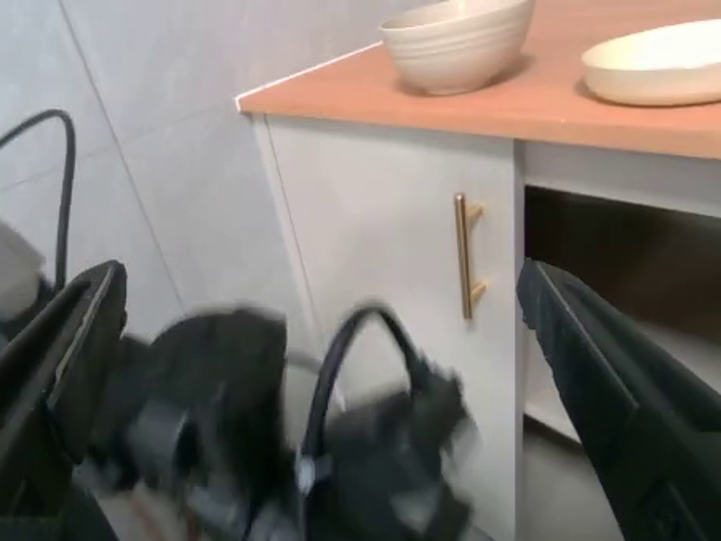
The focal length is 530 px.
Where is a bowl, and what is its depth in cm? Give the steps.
Position in the image: (454, 40)
Opposite edges: (386, 47), (520, 47)
Size in the image = 520 - 386 = 134 px
Physical size ≈ 12.2 cm
Distance from the camera = focal length × physical size / size in the image = 530 × 12.2 / 134 = 48.3 cm
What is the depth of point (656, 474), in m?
0.076
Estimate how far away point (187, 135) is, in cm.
74.0
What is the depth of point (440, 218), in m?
0.560
